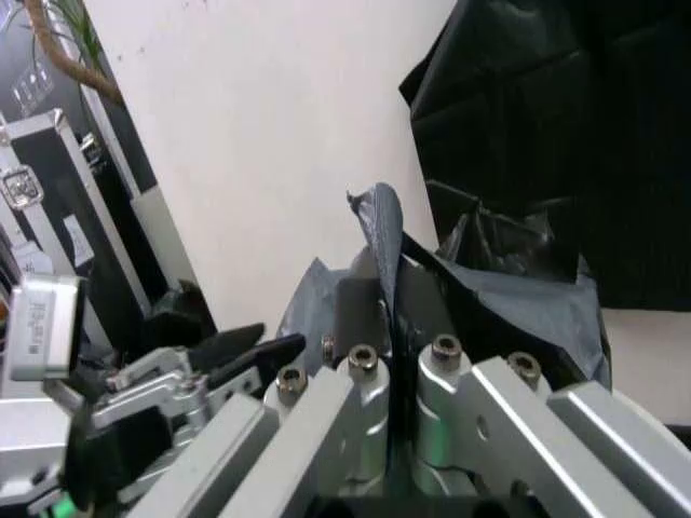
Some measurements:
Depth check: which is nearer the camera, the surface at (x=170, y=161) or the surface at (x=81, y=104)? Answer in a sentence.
The nearer to the camera, of the surface at (x=170, y=161) and the surface at (x=81, y=104), is the surface at (x=170, y=161).
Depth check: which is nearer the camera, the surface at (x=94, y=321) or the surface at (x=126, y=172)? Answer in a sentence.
The nearer to the camera, of the surface at (x=94, y=321) and the surface at (x=126, y=172), is the surface at (x=94, y=321).
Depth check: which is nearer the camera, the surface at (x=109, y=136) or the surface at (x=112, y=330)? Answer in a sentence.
The nearer to the camera, of the surface at (x=109, y=136) and the surface at (x=112, y=330), is the surface at (x=112, y=330).
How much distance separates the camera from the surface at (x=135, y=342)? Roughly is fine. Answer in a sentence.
The surface at (x=135, y=342) lies at roughly 113 centimeters from the camera.
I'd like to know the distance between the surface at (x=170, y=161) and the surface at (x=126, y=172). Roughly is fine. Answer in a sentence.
The straight-line distance between the surface at (x=170, y=161) and the surface at (x=126, y=172) is 76 centimeters.
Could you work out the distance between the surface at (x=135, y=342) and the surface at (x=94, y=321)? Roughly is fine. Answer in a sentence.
The vector from the surface at (x=135, y=342) to the surface at (x=94, y=321) has a length of 13 centimeters.
